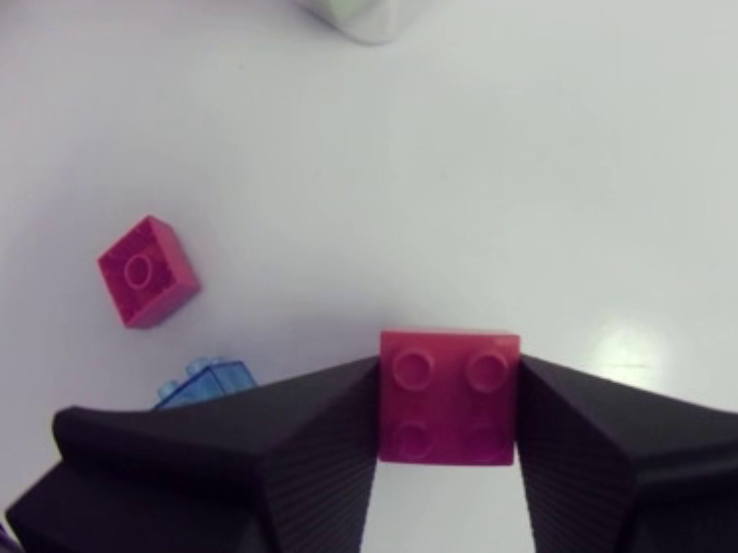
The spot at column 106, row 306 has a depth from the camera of 18 cm.
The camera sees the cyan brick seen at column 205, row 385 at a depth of 14 cm.
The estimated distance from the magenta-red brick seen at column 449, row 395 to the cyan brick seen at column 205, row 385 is 9 cm.
